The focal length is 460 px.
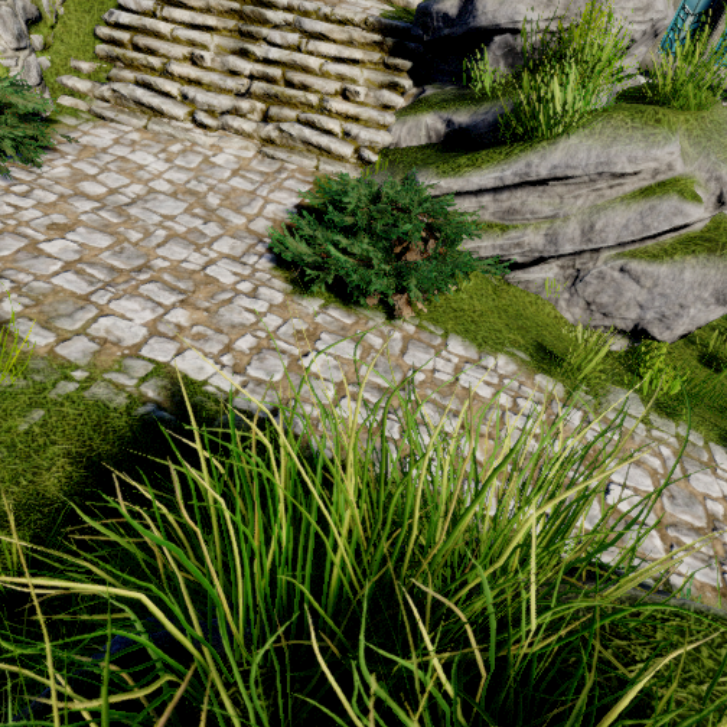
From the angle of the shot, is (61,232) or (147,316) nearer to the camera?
(147,316)

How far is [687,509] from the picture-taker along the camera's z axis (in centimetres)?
384

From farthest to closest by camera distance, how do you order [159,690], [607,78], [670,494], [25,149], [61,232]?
[607,78]
[25,149]
[61,232]
[670,494]
[159,690]

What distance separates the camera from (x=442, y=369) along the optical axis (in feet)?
14.6

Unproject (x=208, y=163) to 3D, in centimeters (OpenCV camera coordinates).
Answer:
(-209, -267, 631)

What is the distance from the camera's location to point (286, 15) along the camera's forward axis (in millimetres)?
7467

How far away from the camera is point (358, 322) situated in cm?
471

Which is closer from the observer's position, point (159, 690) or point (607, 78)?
point (159, 690)

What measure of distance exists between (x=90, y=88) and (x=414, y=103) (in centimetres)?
478

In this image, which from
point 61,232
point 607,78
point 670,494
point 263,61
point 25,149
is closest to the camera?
point 670,494

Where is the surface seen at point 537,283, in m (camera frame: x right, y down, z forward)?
(2.25, -1.02, 6.06)

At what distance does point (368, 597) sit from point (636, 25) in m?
8.30

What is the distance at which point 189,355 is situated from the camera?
12.4 feet

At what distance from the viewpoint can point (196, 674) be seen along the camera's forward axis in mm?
1126

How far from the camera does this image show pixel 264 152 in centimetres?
655

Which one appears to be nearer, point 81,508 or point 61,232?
point 81,508

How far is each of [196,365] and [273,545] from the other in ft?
9.18

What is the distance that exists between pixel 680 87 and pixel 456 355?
5.23 metres

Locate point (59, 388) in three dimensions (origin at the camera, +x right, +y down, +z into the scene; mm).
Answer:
(-2146, 185, 3225)

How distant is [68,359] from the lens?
3434 mm

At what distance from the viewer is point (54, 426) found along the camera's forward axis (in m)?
2.99

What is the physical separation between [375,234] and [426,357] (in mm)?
1493

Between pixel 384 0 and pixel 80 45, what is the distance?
523 centimetres
